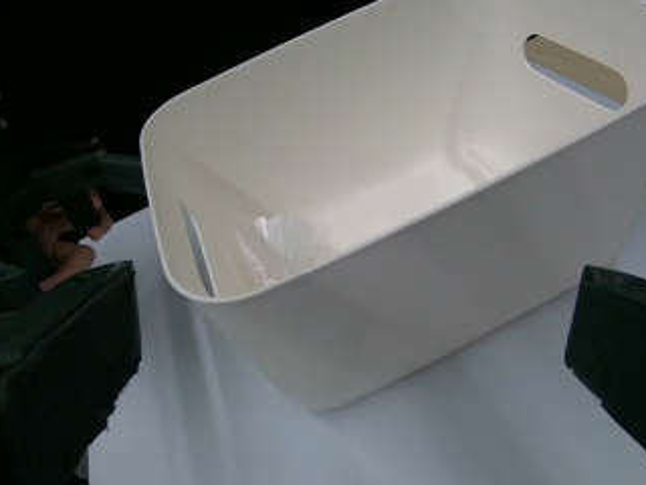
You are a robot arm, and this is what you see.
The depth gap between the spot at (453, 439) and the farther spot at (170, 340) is 0.093 meters.
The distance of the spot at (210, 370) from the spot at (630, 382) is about 0.289 meters.
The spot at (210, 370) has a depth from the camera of 0.317 meters.
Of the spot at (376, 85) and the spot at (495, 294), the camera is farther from the spot at (376, 85).
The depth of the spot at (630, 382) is 0.068 meters.
